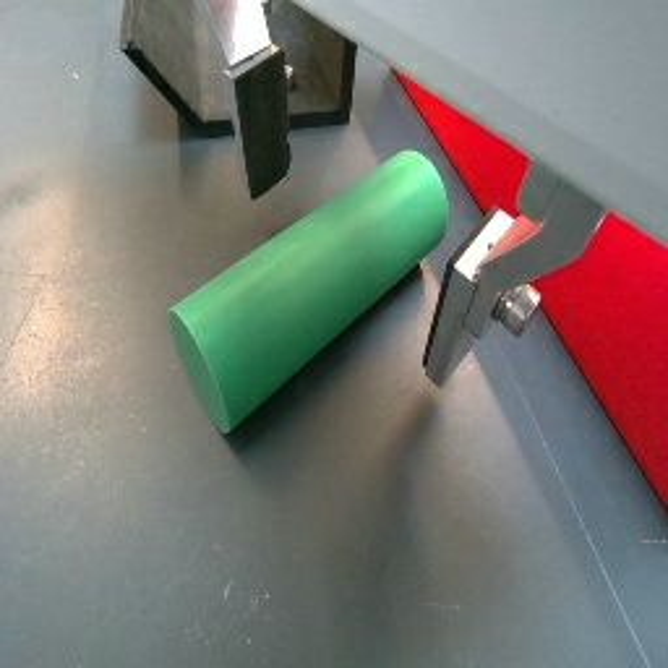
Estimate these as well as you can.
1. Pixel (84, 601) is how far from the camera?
104 mm.
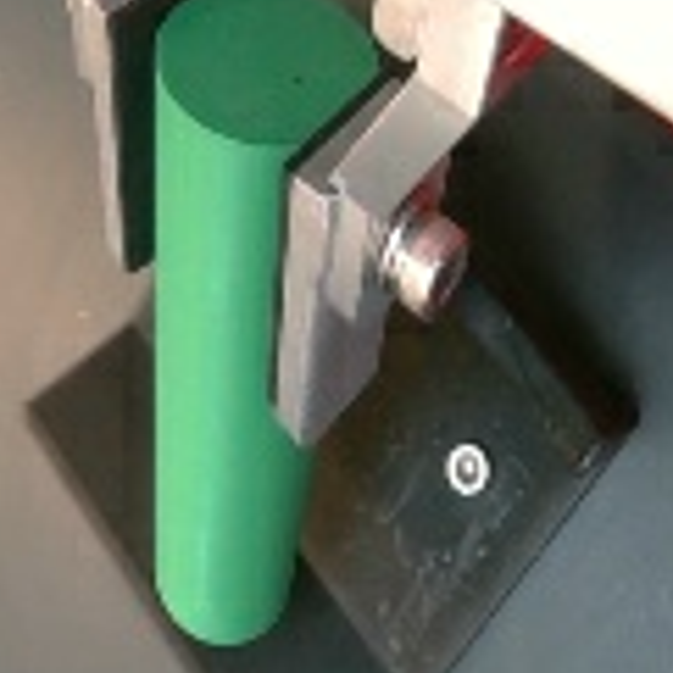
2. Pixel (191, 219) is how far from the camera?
126 mm.
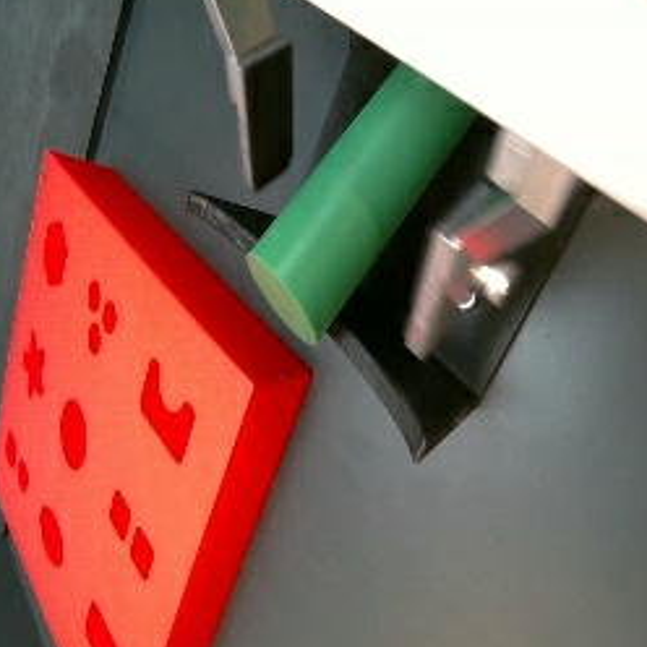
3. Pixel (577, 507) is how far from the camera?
160 mm.
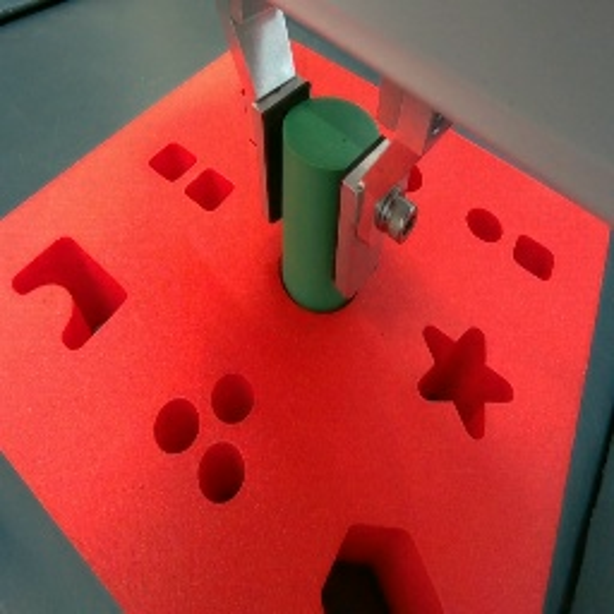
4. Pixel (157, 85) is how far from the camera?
298 mm.
